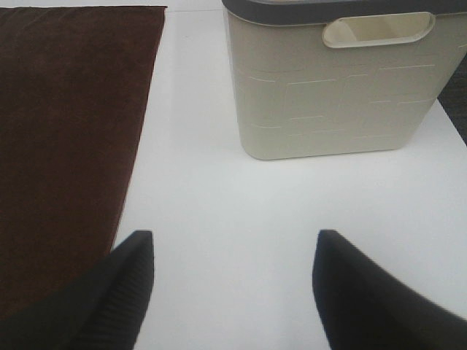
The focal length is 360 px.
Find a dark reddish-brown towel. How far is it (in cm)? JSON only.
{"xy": [76, 65], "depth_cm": 56.3}
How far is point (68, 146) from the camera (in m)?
0.456
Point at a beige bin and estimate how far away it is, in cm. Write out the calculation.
Position in the image: (334, 78)
Opposite edges: (233, 79), (448, 79)
Size in pixels = 448 - 233 = 215 px
Actual size: about 20.0 cm
Distance from the camera = focal length * actual size / size in pixels = 360 * 20.0 / 215 = 33.5 cm
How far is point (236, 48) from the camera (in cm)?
32.6
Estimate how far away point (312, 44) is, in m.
0.298
